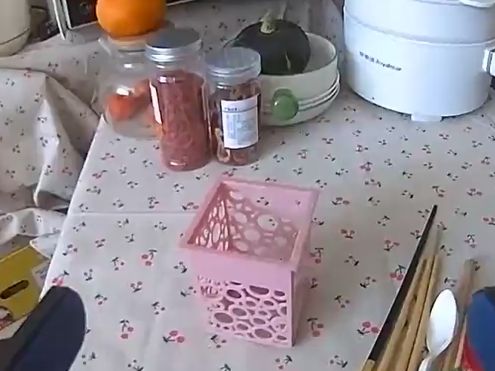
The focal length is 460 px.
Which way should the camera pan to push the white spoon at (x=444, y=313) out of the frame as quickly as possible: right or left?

Left

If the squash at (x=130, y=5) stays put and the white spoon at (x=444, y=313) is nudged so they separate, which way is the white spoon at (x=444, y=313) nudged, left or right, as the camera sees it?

Right

